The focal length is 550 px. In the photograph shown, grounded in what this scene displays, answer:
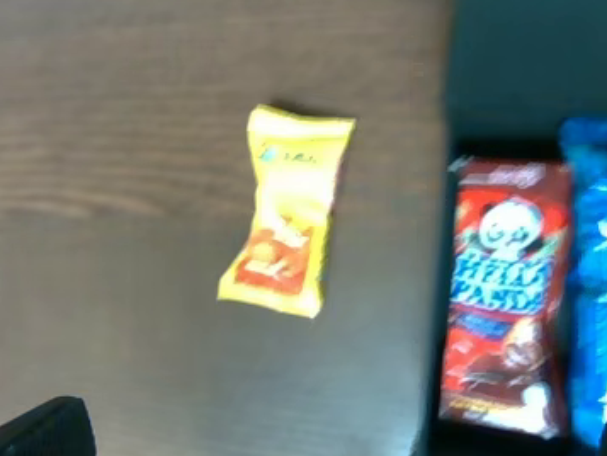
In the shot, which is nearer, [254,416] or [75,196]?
[254,416]

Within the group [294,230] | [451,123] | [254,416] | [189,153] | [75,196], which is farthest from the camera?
[75,196]

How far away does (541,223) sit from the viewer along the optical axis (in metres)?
0.271

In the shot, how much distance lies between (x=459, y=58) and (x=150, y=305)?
0.875 feet

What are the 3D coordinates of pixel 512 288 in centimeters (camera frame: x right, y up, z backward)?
(10.6, -3.1, -27.3)

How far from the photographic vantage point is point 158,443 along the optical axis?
15.47 inches

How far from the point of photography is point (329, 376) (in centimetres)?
36.1

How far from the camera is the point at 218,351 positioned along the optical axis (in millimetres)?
385

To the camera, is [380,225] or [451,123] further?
[380,225]

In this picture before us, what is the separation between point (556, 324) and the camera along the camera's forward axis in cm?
27.6

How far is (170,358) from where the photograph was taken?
0.394 meters

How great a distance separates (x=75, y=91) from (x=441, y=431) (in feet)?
1.167

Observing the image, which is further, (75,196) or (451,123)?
(75,196)

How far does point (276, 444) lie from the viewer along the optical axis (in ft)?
1.208

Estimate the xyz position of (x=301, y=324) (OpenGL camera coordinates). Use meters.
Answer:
(-0.001, -0.064, -0.368)

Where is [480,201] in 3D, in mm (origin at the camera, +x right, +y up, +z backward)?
(92, 14, -283)

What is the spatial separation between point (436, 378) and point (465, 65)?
6.56 inches

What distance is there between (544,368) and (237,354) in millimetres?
201

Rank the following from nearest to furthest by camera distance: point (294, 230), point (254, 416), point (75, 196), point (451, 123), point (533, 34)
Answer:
point (533, 34) → point (451, 123) → point (294, 230) → point (254, 416) → point (75, 196)

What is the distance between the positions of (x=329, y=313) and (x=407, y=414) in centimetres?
8.1

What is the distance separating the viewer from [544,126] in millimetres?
278

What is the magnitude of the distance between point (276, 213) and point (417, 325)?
11.4cm

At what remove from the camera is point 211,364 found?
1.264ft
